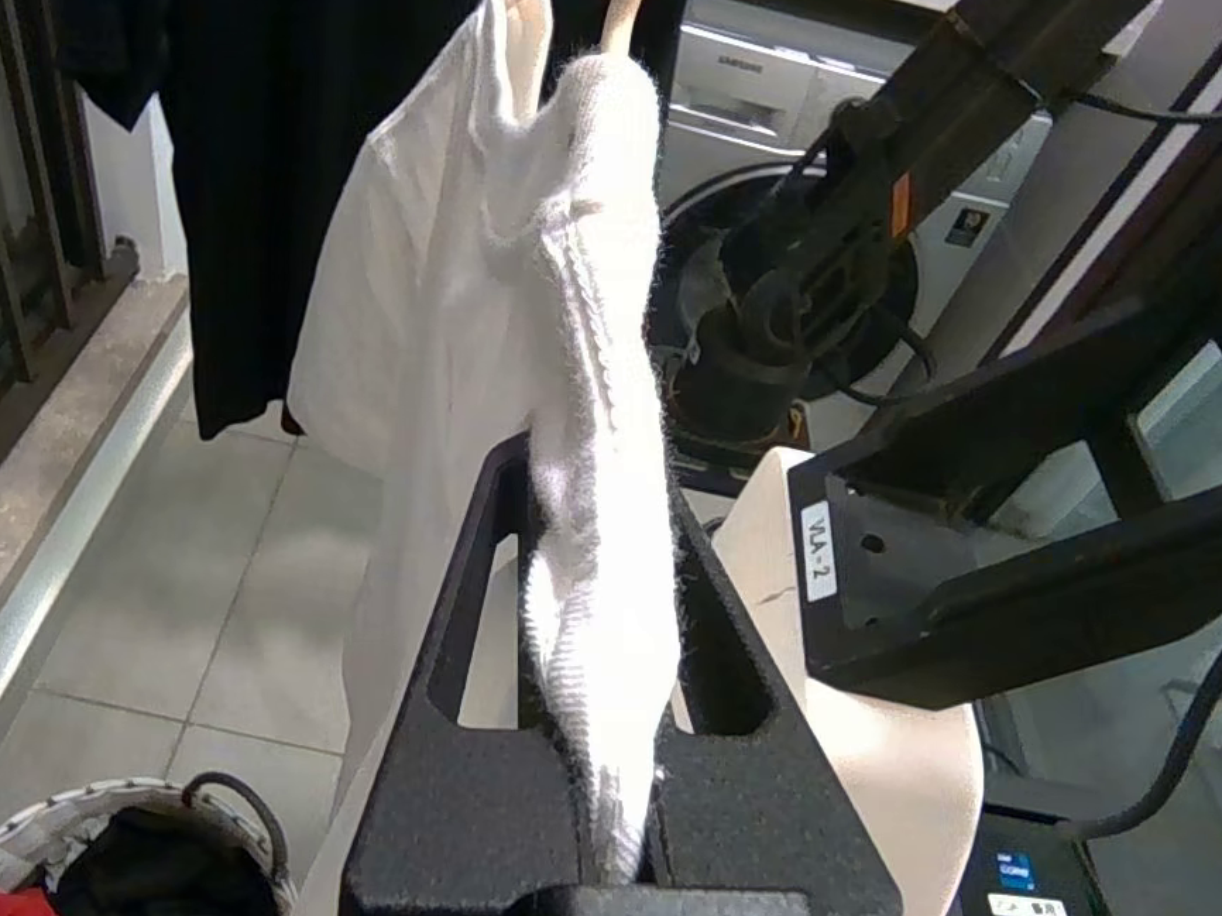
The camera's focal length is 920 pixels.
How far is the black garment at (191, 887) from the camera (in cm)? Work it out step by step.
Actual size ≈ 21.1 cm
Edge pixels: (57, 887), (270, 887)
Size in the image = 270 - 57 = 213 px
Distance from the camera = focal length * actual size / size in the image = 920 * 21.1 / 213 = 91.1 cm
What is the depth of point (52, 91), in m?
1.225
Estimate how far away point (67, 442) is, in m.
1.286
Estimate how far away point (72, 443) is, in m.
1.285
